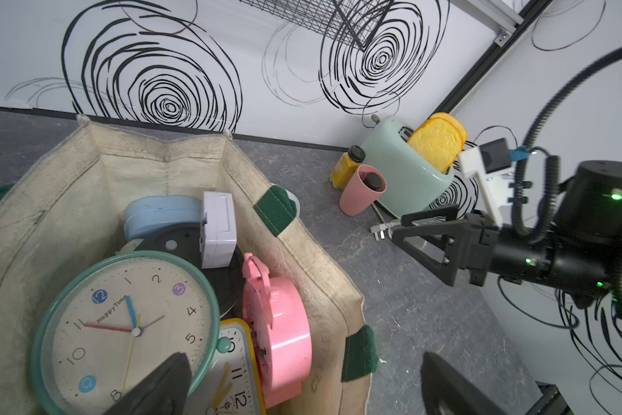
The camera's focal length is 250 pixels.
Operator: The pink cup at (x=360, y=191) width? Use a full sentence.
Robot: The width across the pink cup at (x=360, y=191) works out to 2.8 inches.
Operator: Can you tell how far the pink cup at (x=360, y=191) is from the camera? Use a full sentence.
Robot: Seen from the camera, the pink cup at (x=360, y=191) lies at a depth of 21.8 inches.
Operator: What is the longest dimension of the pink cup at (x=360, y=191)? Use a full sentence.
Robot: A ruler laid along the pink cup at (x=360, y=191) would read about 4.8 inches.
Operator: So how far is the yellow bottle at (x=345, y=167) from the pink cup at (x=360, y=191)? Use a full sentence.
Robot: A string stretched from the yellow bottle at (x=345, y=167) to the pink cup at (x=360, y=191) would measure 3.3 inches.
